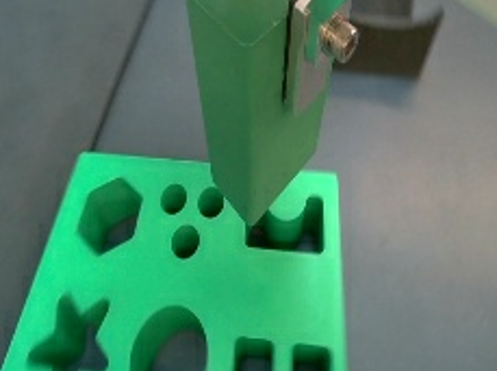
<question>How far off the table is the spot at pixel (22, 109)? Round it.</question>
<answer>7 centimetres</answer>
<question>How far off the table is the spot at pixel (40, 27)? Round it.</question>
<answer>9 centimetres</answer>
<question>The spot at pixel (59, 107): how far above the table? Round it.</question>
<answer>4 centimetres</answer>
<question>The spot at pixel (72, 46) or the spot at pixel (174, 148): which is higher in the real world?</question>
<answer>The spot at pixel (72, 46)</answer>
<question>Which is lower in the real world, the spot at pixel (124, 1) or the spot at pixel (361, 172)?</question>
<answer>The spot at pixel (361, 172)</answer>
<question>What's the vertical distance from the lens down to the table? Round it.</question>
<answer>30 centimetres</answer>
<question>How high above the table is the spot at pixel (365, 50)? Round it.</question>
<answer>3 centimetres</answer>
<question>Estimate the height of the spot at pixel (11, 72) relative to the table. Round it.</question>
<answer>9 centimetres</answer>
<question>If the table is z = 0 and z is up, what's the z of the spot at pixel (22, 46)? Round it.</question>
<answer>9 centimetres</answer>
